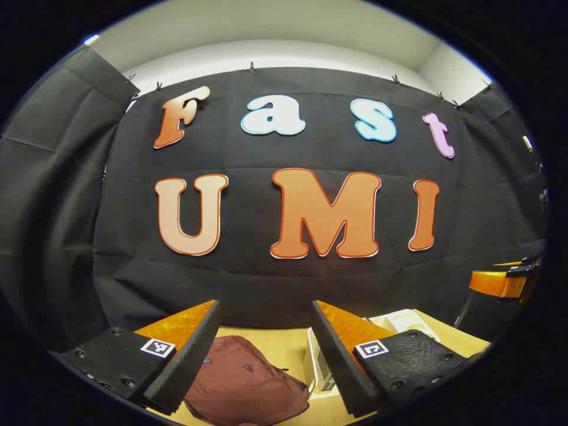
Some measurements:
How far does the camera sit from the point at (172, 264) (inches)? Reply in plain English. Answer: 20.9 inches or so.
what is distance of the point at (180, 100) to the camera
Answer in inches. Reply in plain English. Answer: The camera is 21.1 inches from the point at (180, 100).
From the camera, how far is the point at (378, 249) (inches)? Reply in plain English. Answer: It's roughly 20.3 inches from the lens.
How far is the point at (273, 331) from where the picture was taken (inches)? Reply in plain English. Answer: Roughly 21.0 inches.
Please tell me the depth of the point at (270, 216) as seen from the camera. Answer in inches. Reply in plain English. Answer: Approximately 20.4 inches.
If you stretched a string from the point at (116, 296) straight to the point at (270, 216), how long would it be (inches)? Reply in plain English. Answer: Around 29.4 inches.
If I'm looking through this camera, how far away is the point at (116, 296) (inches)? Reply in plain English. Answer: 18.6 inches or so.
